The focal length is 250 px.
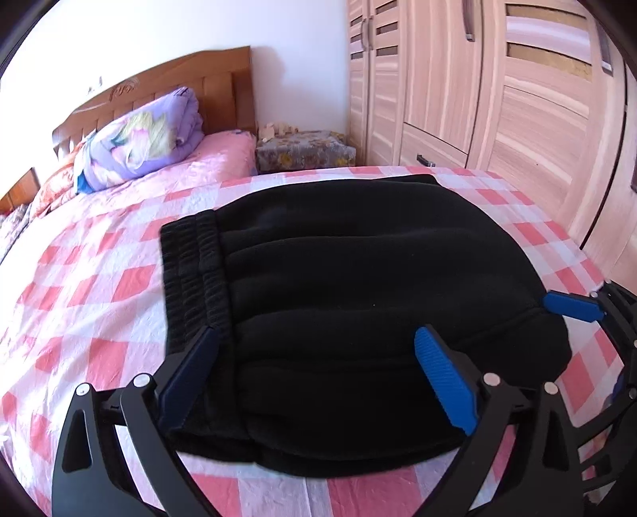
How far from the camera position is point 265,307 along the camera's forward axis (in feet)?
0.431

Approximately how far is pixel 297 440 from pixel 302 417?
0.011 metres

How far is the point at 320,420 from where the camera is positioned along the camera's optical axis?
0.289 ft

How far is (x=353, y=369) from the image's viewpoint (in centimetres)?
10.3

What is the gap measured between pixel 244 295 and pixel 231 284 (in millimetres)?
12

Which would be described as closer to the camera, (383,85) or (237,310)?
(237,310)

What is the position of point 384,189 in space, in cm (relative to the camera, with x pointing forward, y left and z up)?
(21.8, -6.2, 6.7)

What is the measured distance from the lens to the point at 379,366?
0.104 m

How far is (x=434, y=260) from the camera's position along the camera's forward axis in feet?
0.522

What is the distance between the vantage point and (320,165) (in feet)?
4.291

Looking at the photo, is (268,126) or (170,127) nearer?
(170,127)

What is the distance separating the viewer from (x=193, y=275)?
0.140 metres

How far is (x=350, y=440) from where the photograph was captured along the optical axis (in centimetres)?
8.4

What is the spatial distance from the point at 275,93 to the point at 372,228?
158.3cm

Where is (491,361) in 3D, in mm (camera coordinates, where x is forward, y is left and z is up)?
(103, -97, -56)

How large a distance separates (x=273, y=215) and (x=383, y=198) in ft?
0.328
